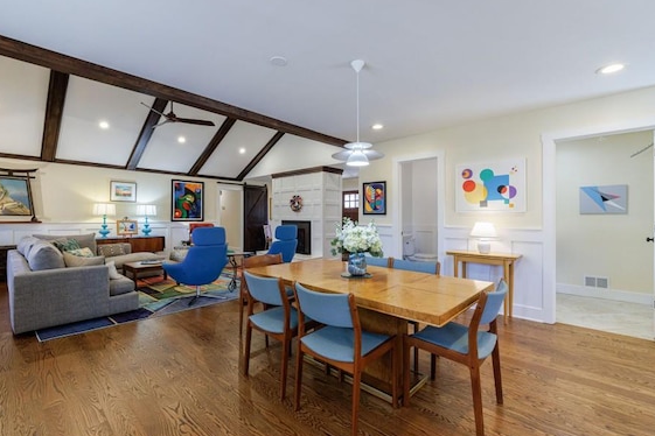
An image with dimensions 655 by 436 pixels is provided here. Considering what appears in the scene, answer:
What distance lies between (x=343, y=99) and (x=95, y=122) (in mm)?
5170

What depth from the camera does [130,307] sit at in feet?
12.5

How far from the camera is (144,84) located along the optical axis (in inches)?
116

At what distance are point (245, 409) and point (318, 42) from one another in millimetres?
2599

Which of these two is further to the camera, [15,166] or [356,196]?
[356,196]

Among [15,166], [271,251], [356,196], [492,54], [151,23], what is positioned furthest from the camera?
[356,196]

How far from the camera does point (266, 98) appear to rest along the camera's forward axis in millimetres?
3454

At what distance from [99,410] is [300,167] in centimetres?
604

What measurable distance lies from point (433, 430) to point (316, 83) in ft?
9.58

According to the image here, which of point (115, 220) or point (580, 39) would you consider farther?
point (115, 220)

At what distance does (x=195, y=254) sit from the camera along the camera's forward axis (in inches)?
164

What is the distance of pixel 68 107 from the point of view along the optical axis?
17.6 feet

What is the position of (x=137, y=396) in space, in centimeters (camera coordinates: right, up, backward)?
(-130, -122, -214)

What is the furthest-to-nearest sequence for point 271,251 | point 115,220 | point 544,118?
point 115,220 > point 271,251 > point 544,118

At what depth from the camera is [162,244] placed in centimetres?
754

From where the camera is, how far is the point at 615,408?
6.74ft

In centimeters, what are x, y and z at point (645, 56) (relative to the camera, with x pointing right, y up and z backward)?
(250, 128, -252)

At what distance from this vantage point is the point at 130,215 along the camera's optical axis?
24.4ft

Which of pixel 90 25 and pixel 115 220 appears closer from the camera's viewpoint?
pixel 90 25

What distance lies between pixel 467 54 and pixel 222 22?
1.85 meters

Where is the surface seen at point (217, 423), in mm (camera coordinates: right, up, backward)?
(-657, -1230, -1880)

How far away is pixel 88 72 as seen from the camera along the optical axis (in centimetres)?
265

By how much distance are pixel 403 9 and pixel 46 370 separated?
3.70 metres
